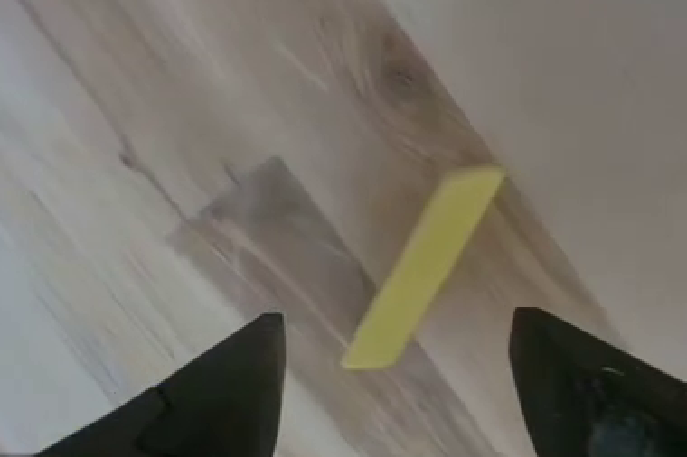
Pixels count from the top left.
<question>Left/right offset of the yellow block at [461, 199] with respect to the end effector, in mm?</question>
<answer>right: 17</answer>
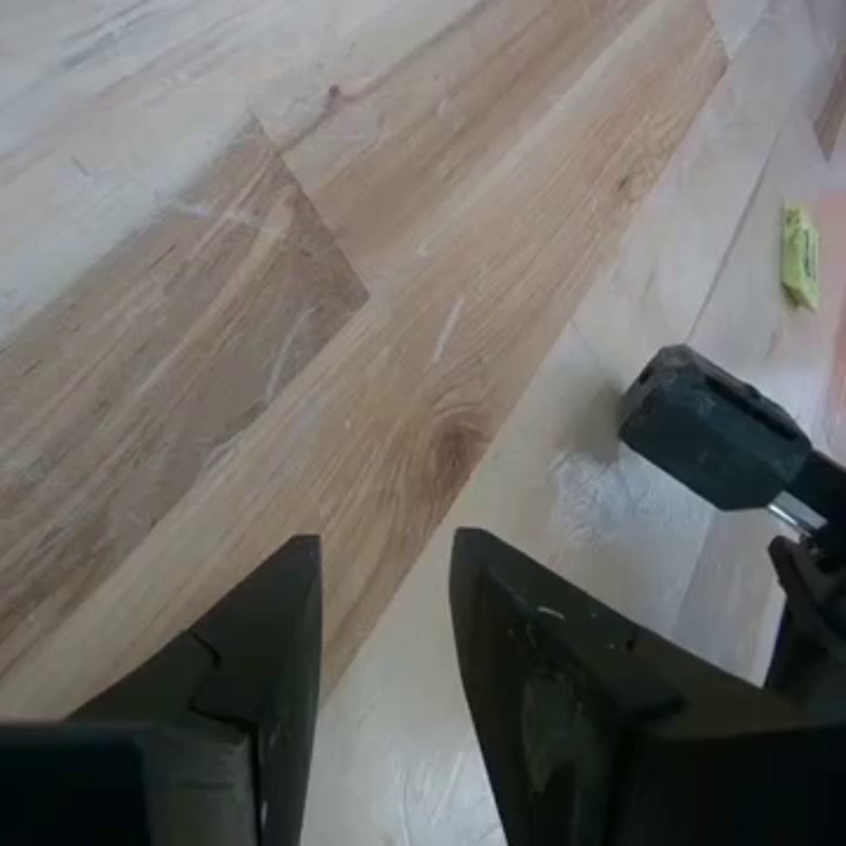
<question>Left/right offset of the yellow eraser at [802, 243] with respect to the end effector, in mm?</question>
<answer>right: 193</answer>
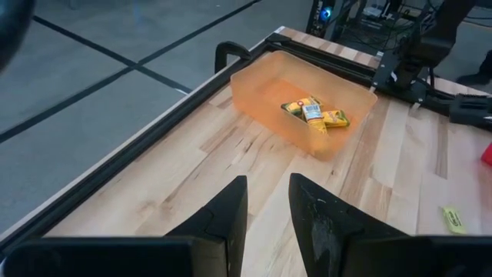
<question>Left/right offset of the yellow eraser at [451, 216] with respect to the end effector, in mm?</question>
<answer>right: 321</answer>
